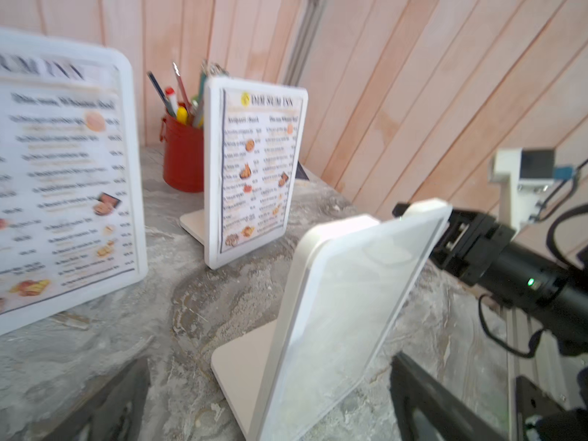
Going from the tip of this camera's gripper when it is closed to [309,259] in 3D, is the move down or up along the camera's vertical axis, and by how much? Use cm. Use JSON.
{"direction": "up", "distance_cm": 3.6}

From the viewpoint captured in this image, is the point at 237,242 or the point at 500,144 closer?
the point at 237,242

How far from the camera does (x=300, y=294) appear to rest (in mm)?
116

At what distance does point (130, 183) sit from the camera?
220 millimetres

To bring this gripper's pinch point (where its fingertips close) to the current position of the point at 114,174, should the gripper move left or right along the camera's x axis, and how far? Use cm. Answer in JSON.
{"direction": "left", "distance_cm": 15.2}

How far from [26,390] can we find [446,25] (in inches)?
31.75

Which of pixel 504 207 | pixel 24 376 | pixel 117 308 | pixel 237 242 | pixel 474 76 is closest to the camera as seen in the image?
pixel 24 376

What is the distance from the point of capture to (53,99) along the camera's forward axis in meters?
0.16

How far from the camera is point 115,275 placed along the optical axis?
0.25m

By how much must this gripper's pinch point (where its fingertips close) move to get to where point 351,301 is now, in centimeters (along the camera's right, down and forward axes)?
(4.6, -0.4, 6.8)

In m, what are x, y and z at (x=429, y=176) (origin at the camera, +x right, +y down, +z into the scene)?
(0.317, -0.096, 0.624)

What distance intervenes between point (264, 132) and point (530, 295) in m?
0.32

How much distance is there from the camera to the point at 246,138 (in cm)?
29.2

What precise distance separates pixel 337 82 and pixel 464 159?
1.150ft

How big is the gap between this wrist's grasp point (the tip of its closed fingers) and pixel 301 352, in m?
0.06

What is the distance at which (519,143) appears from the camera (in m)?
0.53

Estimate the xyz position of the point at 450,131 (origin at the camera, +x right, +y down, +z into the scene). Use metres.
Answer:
(0.338, -0.181, 0.582)

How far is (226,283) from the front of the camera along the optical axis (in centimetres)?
32.3

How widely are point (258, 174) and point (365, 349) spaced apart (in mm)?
229

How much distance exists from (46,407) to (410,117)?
737 mm

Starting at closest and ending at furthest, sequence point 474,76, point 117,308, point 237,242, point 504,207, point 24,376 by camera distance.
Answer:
point 24,376 → point 117,308 → point 504,207 → point 237,242 → point 474,76

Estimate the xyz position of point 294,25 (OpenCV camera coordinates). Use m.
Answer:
(-0.004, -0.475, 0.654)

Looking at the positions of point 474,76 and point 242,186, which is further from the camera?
point 474,76

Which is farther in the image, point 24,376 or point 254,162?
point 254,162

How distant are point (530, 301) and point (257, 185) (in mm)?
309

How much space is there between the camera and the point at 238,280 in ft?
1.10

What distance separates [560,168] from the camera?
26.7 cm
